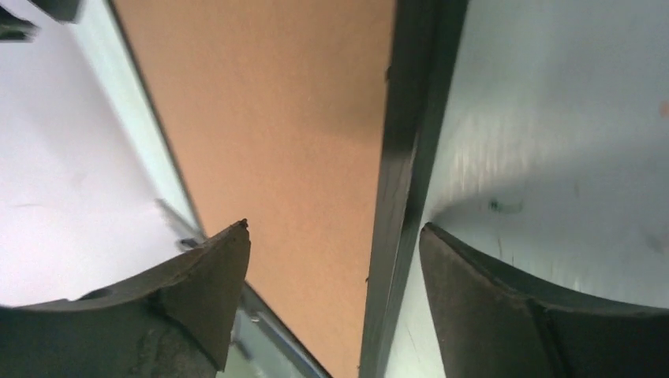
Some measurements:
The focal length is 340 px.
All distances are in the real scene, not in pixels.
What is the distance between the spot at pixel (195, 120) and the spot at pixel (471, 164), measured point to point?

25.8 centimeters

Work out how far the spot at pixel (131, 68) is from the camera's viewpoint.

37.4 centimeters

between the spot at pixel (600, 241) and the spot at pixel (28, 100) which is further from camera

the spot at pixel (28, 100)

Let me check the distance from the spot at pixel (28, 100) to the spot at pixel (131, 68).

42.9 centimeters

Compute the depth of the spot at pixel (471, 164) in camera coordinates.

12.0 centimeters

